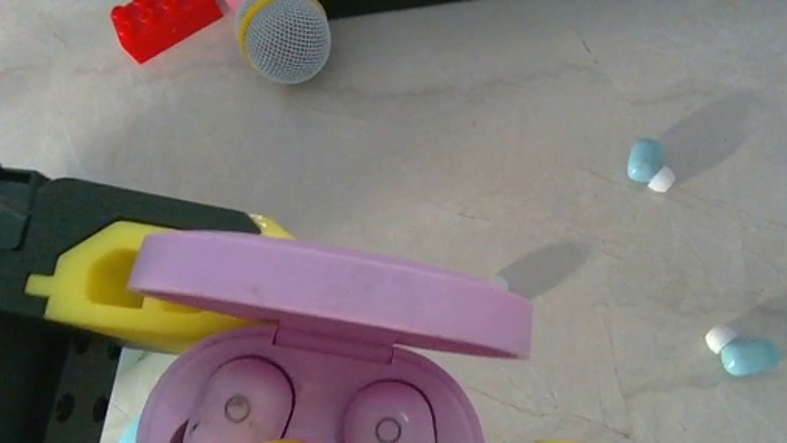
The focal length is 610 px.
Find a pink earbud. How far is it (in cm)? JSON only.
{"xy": [242, 409], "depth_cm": 9.8}
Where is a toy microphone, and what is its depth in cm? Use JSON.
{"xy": [284, 30], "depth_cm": 32.3}
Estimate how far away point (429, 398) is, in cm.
10.6
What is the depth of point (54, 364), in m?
0.136
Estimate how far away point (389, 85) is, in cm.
34.7
